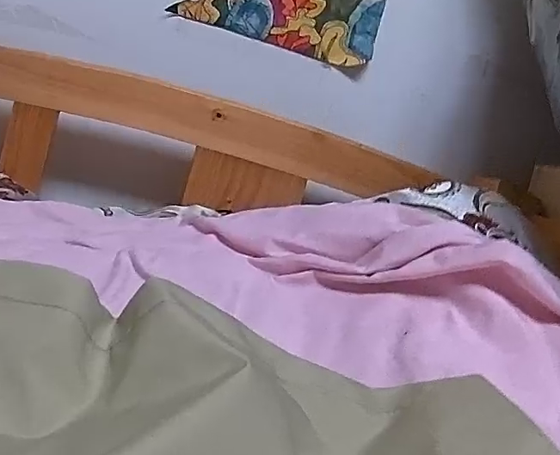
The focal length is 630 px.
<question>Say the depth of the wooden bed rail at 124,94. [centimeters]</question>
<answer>62.3cm</answer>
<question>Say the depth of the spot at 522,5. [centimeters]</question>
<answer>77.9cm</answer>
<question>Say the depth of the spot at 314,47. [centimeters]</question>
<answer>73.5cm</answer>
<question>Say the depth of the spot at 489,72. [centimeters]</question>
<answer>78.2cm</answer>
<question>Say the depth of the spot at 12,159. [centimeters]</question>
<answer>60.6cm</answer>
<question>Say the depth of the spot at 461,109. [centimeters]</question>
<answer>78.1cm</answer>
